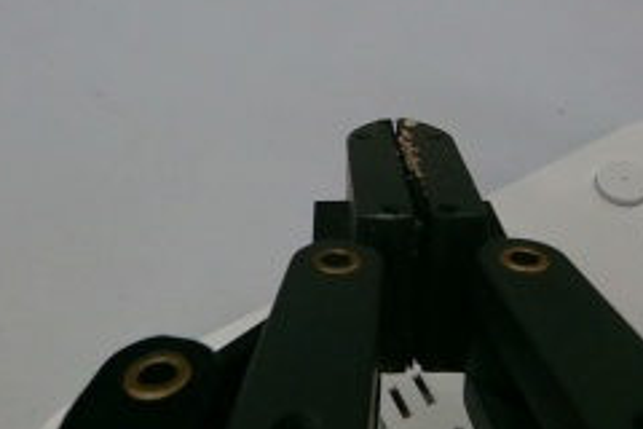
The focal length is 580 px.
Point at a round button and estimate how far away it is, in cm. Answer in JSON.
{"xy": [625, 186], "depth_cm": 16.8}
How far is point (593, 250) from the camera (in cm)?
15.7
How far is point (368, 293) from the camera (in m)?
0.067
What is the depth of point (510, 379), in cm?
7.2
